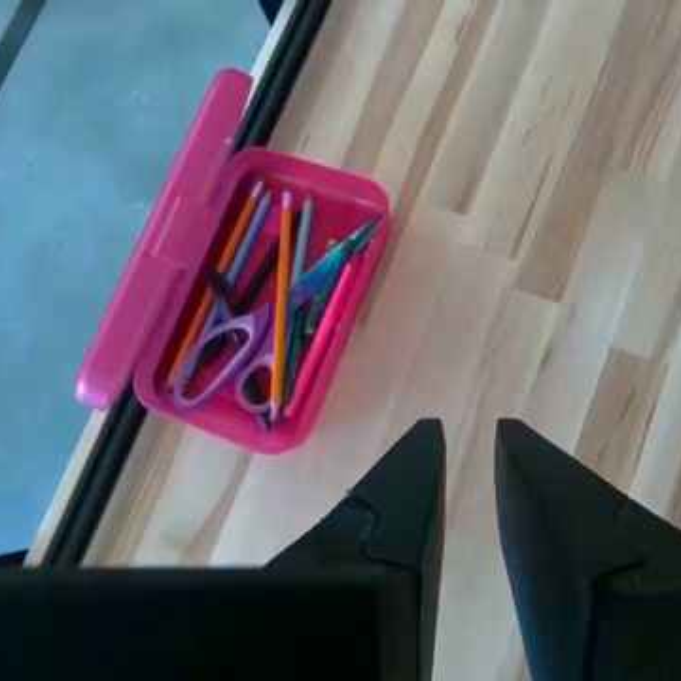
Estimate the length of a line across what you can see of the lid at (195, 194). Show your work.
True span ≈ 21.1 cm
Endpoints: (95, 408), (250, 77)
Span in pixels = √((250 - 95)² + (408 - 77)²) = 365 px
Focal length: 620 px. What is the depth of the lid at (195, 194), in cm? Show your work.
Distance = focal length × true span / span in pixels = 620 × 21.1 / 365 = 35.8 cm
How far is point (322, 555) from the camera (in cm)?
6.2
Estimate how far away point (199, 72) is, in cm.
154.1
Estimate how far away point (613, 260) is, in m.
0.465
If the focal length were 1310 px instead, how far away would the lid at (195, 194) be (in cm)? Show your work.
Distance = focal length × true span / span in pixels = 1310 × 21.1 / 365 = 75.7 cm
